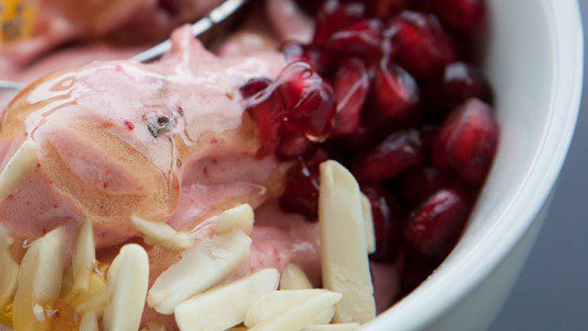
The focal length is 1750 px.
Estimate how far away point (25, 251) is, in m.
0.22
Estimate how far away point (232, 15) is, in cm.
27.3
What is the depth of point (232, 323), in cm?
20.7
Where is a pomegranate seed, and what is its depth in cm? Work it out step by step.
Position in the image: (468, 141)
Opposite edges: (459, 177), (479, 99)
Size in pixels = √((479 - 459)² + (177 - 99)²) = 81 px
Physical size ≈ 1.1 cm
Depth = focal length × physical size / size in pixels = 1750 × 1.1 / 81 = 23.8 cm
